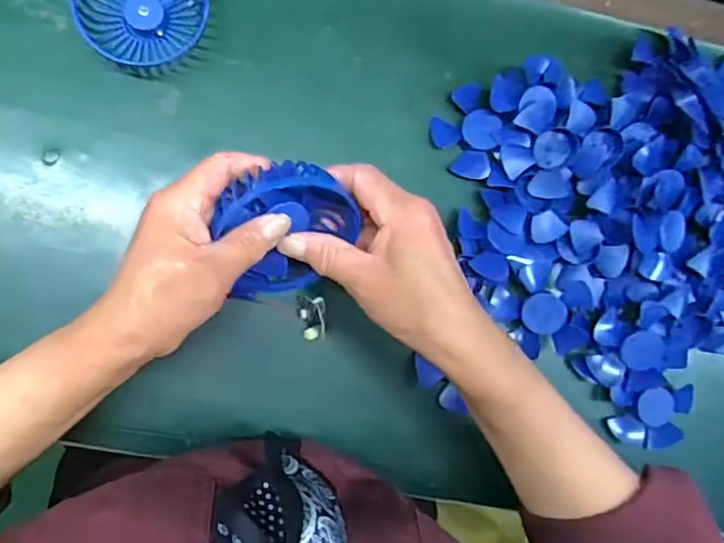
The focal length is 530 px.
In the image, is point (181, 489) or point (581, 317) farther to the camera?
point (581, 317)

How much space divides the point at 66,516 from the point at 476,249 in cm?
31.8

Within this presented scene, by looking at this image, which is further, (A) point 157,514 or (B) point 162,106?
(B) point 162,106

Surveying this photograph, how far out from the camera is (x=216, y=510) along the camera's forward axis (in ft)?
0.90

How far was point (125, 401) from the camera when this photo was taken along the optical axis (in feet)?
1.17

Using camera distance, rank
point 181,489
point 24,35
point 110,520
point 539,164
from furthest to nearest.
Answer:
1. point 539,164
2. point 24,35
3. point 181,489
4. point 110,520

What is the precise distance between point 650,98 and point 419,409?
0.30m

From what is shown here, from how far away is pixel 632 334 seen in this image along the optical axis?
448mm

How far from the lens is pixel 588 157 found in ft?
1.46

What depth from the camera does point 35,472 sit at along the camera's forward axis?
508 millimetres

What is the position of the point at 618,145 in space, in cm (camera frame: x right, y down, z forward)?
(19.1, -9.8, 43.4)

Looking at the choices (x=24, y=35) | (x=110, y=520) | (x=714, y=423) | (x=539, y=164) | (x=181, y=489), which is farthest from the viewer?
(x=714, y=423)

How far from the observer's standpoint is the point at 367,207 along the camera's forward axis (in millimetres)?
313

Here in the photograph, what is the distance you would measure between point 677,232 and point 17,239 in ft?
1.57

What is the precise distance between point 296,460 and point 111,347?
127 millimetres

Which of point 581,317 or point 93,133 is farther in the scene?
point 581,317

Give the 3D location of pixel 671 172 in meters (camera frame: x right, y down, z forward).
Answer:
(0.223, -0.075, 0.426)

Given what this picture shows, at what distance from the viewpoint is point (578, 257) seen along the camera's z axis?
0.44 metres

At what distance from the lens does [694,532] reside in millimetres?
322

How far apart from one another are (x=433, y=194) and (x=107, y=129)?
0.828ft

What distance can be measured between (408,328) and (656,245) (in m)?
0.24

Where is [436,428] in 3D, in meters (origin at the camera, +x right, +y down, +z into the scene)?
(0.053, 0.118, 0.430)

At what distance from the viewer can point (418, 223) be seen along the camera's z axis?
296 millimetres
